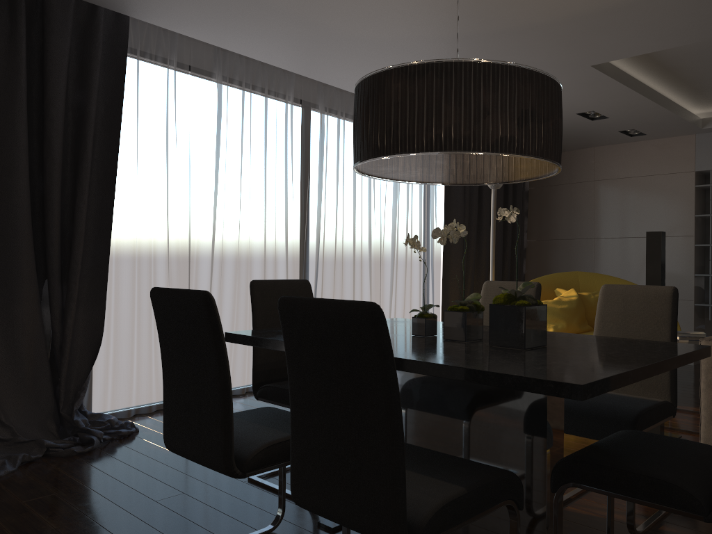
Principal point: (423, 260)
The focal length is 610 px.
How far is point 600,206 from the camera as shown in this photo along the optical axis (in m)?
7.32

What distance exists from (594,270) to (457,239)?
5.50 metres

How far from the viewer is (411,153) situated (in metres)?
2.02

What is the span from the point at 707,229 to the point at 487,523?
5.66m

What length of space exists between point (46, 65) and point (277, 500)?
9.01 feet

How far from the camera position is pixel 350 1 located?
338 cm

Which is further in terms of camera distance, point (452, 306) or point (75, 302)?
point (75, 302)

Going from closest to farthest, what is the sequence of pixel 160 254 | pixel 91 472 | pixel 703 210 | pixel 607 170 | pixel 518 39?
pixel 91 472 → pixel 518 39 → pixel 160 254 → pixel 703 210 → pixel 607 170

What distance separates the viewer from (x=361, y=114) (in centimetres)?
220

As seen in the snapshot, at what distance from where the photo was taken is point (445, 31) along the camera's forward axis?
3.80 m

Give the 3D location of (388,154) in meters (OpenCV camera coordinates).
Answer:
(-0.12, -0.36, 2.07)

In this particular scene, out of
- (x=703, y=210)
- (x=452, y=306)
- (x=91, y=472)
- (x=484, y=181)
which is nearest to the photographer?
(x=452, y=306)

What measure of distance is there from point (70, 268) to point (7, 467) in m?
1.15

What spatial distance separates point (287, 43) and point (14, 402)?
269 cm

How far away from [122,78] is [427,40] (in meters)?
1.94

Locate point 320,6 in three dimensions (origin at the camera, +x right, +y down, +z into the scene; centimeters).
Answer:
(-58, -144, 345)

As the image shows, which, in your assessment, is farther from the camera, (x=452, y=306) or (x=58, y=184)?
(x=58, y=184)

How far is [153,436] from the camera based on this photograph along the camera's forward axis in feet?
12.1

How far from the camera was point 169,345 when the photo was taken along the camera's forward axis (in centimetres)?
198

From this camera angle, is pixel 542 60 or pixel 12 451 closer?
pixel 12 451

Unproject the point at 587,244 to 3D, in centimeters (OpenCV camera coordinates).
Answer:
(200, -20, 743)

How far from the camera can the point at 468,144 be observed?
78.3 inches

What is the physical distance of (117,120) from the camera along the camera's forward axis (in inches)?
151
